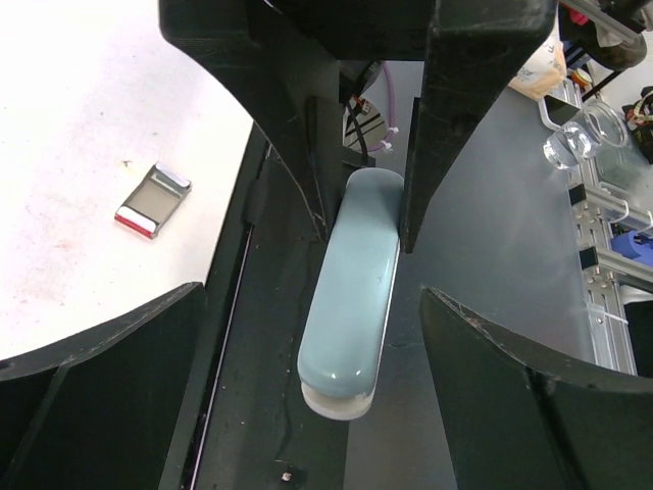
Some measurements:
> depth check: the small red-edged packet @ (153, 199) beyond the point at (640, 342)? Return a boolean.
False
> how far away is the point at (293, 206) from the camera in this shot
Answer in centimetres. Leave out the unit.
45.4
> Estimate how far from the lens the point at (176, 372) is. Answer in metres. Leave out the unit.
0.124
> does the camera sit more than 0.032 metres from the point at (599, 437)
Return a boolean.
True
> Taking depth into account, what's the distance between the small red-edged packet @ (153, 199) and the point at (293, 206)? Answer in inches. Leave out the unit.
5.8
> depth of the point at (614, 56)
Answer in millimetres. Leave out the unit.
1211
